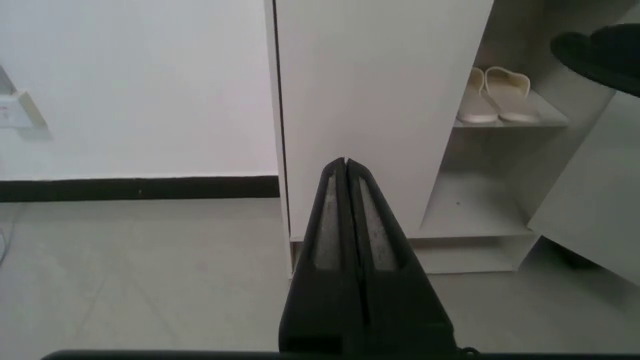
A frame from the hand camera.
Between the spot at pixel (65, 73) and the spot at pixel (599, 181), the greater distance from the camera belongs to the spot at pixel (65, 73).
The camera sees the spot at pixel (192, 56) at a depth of 585 mm.
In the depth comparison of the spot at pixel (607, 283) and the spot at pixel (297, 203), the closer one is the spot at pixel (297, 203).
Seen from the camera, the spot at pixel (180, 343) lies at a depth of 554 mm.
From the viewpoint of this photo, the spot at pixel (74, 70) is 592 mm away.
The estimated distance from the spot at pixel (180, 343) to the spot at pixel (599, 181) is 700 mm.
